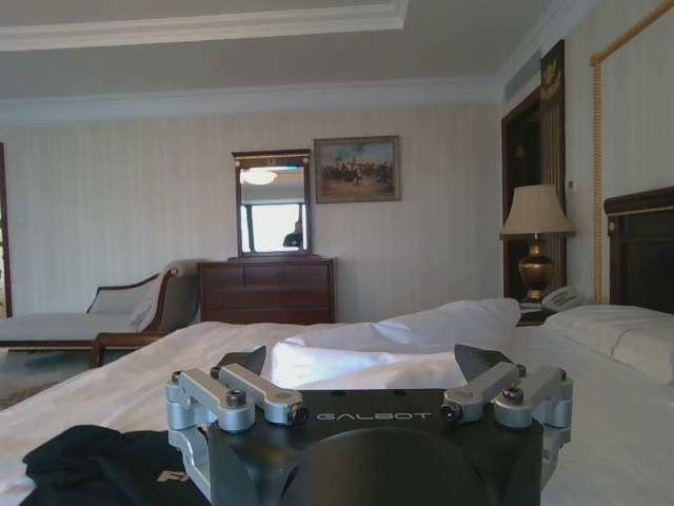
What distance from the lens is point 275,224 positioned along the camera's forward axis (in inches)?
151.78

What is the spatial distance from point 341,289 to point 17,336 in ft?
8.737

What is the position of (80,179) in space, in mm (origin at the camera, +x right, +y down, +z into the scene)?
(-2471, -745, 3932)

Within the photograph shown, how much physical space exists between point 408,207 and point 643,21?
7.106 feet

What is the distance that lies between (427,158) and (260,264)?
177.0 centimetres

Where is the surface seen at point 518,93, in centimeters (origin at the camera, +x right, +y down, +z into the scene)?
(143.6, -132.2, 332.5)

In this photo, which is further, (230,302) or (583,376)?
(230,302)

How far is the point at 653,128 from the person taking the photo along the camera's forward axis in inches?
71.38

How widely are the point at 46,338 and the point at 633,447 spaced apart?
12.371 feet

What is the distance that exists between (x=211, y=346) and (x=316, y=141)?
8.741 feet

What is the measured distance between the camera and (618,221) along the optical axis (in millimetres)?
1984

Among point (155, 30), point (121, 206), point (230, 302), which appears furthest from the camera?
point (121, 206)

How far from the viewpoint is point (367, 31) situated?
9.388 ft

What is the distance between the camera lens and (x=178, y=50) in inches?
119.14

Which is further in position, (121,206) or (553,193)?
(121,206)

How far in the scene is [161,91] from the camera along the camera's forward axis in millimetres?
3769

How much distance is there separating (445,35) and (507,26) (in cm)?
41.3

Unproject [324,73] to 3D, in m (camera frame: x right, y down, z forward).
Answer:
(-0.127, -1.569, 3.525)

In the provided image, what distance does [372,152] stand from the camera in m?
3.804

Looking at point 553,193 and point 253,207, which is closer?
point 553,193

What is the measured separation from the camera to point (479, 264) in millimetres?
3792

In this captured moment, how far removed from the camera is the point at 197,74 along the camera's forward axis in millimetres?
3441

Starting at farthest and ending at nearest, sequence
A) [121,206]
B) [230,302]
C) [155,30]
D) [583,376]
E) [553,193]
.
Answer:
1. [121,206]
2. [230,302]
3. [155,30]
4. [553,193]
5. [583,376]
